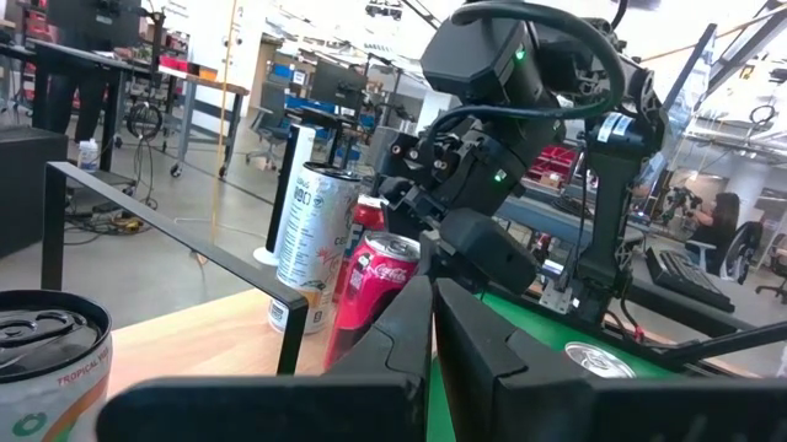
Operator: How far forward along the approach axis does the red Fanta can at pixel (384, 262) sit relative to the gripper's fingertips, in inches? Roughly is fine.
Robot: 6in.
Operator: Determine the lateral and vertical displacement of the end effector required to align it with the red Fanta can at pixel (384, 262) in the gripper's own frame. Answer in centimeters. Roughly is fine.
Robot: 2cm left, 7cm down.
